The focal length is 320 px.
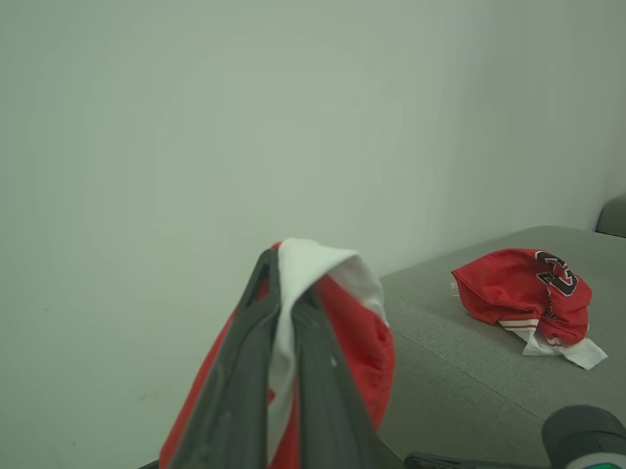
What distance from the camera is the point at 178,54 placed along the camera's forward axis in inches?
16.76

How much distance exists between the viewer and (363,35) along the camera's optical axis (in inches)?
23.68

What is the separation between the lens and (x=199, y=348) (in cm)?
58.4

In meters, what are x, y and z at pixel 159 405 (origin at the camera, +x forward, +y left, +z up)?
(0.561, 0.294, -0.331)

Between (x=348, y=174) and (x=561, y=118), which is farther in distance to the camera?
(x=561, y=118)

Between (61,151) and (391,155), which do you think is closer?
(61,151)

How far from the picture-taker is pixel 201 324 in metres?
0.575

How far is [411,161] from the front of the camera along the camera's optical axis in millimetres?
783

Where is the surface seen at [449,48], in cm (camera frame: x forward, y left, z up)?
(73.8, -30.1, 41.2)

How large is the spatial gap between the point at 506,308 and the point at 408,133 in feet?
1.390

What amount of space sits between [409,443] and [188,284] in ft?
1.540

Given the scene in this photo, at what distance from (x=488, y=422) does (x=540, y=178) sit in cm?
109.9

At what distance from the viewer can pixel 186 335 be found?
0.561 metres

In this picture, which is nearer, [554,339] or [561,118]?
[554,339]

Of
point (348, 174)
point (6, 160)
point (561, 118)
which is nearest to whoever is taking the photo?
point (6, 160)

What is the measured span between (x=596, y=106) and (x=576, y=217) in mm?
485

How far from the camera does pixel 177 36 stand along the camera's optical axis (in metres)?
0.417

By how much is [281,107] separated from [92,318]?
0.466m

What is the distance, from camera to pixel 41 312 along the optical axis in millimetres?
409

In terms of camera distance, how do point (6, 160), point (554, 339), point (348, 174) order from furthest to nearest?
point (348, 174) → point (554, 339) → point (6, 160)

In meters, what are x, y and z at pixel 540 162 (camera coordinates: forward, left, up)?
(1.194, -0.803, 0.255)

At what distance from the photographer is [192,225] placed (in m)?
0.517

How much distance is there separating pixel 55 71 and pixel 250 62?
0.868ft
